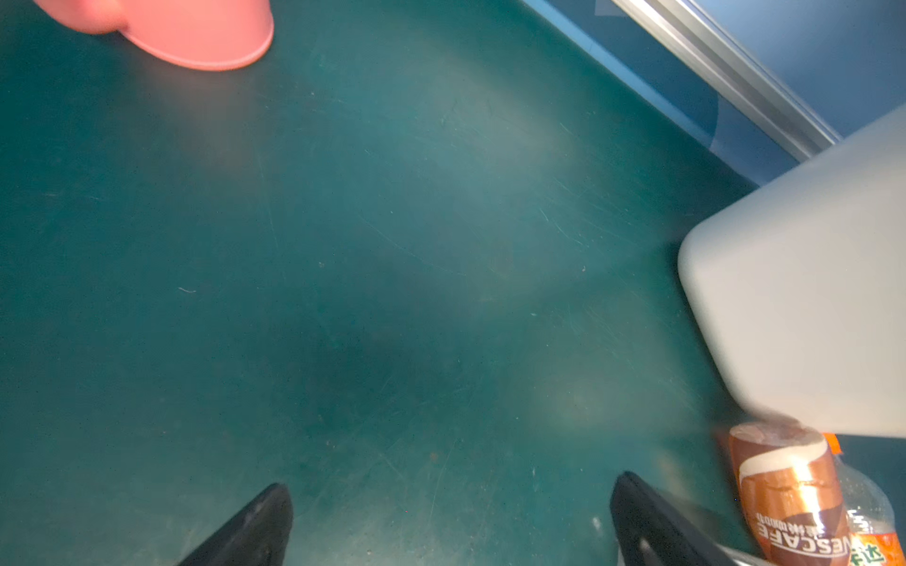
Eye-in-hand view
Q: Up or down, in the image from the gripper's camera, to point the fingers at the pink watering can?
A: up
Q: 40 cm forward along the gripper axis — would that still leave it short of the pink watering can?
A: no
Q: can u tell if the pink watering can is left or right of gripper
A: left
